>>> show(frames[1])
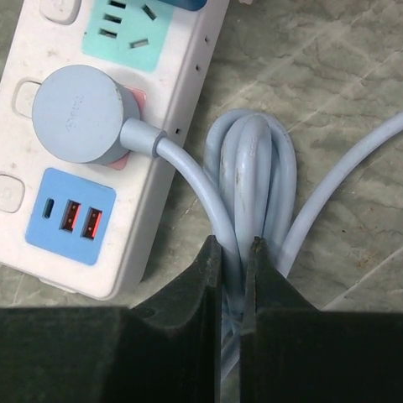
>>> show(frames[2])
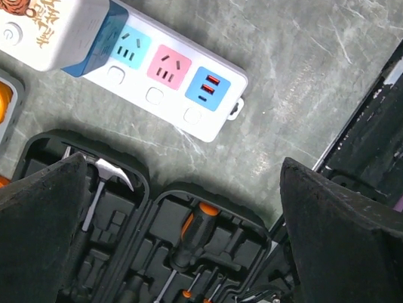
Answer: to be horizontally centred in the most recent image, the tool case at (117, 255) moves right.
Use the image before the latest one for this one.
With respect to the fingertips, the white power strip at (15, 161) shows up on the left side of the frame.
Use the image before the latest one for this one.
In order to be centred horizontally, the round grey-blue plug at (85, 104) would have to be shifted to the right.
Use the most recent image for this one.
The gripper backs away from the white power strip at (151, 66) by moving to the right.
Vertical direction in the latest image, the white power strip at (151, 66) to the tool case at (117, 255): down.
